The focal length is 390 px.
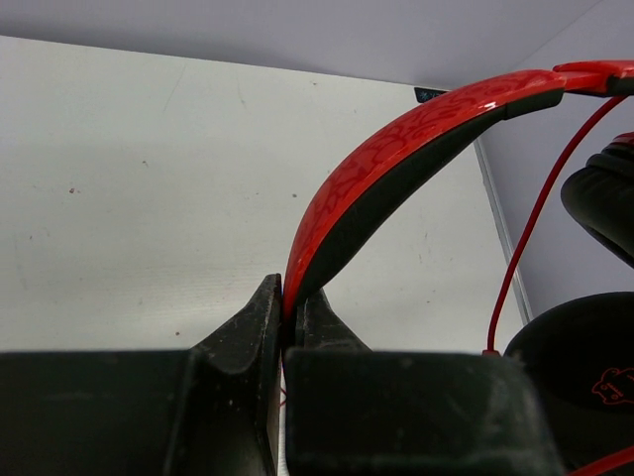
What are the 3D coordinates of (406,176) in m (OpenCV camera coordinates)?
(0.025, -0.017, 0.101)

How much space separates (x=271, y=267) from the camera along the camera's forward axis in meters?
0.530

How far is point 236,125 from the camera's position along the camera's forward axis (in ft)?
1.851

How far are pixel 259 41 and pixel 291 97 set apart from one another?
0.093 metres

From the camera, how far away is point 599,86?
0.097 meters

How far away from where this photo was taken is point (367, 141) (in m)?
0.110

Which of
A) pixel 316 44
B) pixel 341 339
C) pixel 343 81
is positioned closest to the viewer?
pixel 341 339

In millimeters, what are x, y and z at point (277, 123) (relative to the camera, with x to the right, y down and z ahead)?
(-48, -180, 591)

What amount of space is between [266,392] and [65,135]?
0.514 meters

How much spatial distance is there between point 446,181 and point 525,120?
20.0cm

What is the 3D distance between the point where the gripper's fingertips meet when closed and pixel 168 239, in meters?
0.381

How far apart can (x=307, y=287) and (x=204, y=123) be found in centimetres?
49.1

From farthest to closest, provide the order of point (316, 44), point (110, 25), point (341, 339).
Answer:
point (316, 44) > point (110, 25) > point (341, 339)

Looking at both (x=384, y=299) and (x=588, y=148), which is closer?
(x=384, y=299)

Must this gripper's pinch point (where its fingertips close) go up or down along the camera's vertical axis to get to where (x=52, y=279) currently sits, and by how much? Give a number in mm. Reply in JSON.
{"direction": "down", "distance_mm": 25}

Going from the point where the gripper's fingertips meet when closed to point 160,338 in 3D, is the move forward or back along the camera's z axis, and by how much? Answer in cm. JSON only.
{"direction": "forward", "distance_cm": 30.8}

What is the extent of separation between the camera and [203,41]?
1.800 feet

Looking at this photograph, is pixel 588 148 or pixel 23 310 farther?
pixel 588 148

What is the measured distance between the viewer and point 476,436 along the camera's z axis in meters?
0.030

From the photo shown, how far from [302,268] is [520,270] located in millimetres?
750

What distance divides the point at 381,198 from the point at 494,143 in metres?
0.786

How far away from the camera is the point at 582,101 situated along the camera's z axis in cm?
62.7

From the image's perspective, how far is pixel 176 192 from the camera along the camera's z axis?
508 millimetres

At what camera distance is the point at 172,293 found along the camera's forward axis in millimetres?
475

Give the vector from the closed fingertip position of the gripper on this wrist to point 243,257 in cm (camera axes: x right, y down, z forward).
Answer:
(-8.3, 0.4, 37.0)

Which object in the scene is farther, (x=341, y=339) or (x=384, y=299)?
(x=384, y=299)

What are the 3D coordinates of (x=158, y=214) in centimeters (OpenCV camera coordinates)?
(-19.1, -3.4, 49.2)
